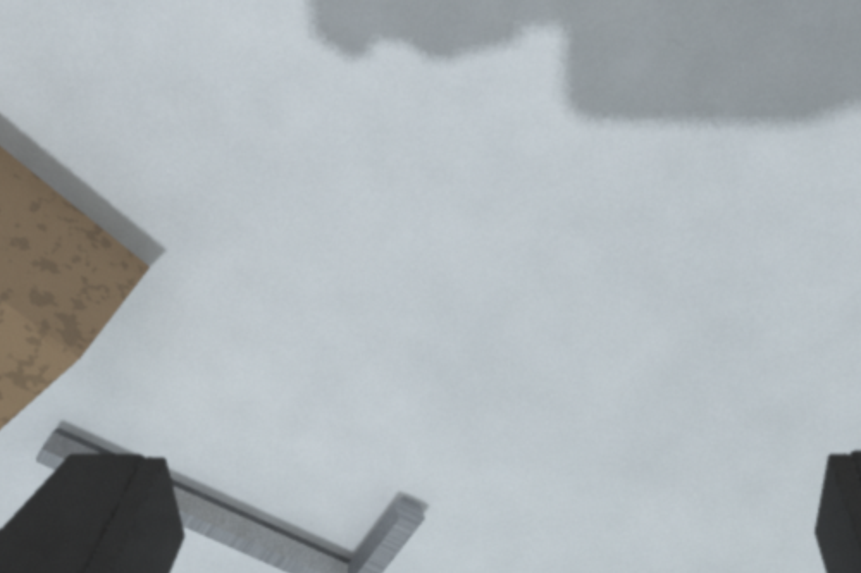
- How far is it from the fingertips to the hex key?
- That's about 158 mm.
- How far ahead of the fingertips is point (x=334, y=179), measured along the gripper's pointing direction?
- Point (x=334, y=179) is 102 mm ahead.
- For alignment with point (x=334, y=179), is a rightward move of the end effector required?
- no
- How far ahead of the fingertips, in the direction they point, is point (x=715, y=563)?
- About 95 mm, forward only.
- With depth held fixed, what translation aligns the gripper with point (x=715, y=563)?
- Go 43 mm right and 125 mm down.
